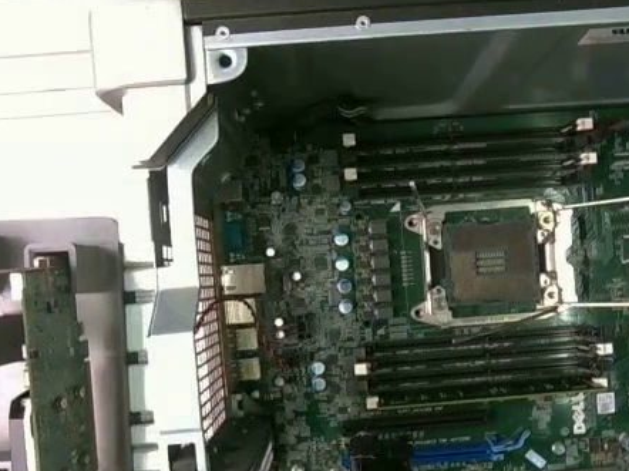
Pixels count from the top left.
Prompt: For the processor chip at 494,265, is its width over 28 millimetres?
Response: Yep

